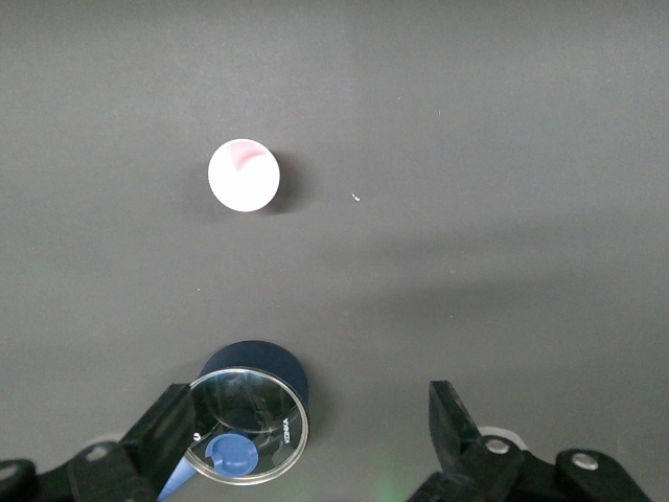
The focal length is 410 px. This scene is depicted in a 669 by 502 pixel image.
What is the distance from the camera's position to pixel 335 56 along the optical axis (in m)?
0.479

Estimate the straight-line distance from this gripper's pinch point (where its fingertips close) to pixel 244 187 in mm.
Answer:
364

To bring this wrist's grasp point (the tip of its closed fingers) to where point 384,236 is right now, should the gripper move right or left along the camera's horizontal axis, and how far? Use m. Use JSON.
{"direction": "right", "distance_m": 0.071}

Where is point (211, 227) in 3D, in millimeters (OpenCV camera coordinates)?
(-165, -37, 529)

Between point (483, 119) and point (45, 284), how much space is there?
615mm

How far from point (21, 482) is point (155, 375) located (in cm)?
53.6

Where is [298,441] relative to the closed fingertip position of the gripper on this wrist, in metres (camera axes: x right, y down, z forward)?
(-0.040, 0.175, 0.348)

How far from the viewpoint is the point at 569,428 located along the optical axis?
2.019ft

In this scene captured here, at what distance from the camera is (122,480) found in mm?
89

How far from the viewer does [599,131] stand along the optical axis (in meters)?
0.504

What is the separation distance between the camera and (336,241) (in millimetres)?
537

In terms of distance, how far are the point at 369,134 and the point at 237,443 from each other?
0.400 metres

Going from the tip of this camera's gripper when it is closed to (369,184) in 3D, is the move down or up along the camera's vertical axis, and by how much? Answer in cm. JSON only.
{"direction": "up", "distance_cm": 15.3}

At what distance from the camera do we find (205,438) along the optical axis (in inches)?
20.08

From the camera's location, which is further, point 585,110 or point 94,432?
point 94,432

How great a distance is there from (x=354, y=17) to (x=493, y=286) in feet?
1.260

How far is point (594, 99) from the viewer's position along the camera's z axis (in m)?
0.495

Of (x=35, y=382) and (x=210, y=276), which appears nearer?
(x=210, y=276)

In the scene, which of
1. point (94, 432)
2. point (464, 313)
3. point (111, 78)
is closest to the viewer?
point (111, 78)

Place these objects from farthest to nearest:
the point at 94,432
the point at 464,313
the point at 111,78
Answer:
1. the point at 94,432
2. the point at 464,313
3. the point at 111,78

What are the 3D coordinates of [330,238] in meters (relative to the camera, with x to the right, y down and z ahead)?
(-0.009, -0.022, 0.536)

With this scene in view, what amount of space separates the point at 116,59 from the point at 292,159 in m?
0.236

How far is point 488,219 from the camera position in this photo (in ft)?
1.745

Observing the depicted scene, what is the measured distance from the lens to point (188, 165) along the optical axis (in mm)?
509

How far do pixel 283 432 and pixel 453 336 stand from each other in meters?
0.264

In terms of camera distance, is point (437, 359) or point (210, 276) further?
point (437, 359)

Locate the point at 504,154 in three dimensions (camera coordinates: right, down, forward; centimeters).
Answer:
(21.1, -12.8, 51.0)
